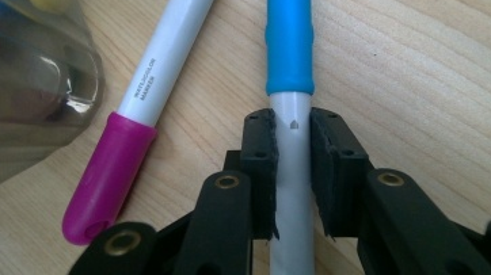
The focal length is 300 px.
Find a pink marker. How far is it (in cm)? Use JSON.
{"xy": [105, 184], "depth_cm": 10.2}
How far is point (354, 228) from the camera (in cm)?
7.4
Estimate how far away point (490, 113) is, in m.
0.109
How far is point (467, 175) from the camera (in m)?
0.107
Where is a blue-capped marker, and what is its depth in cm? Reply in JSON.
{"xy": [288, 27], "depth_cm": 8.8}
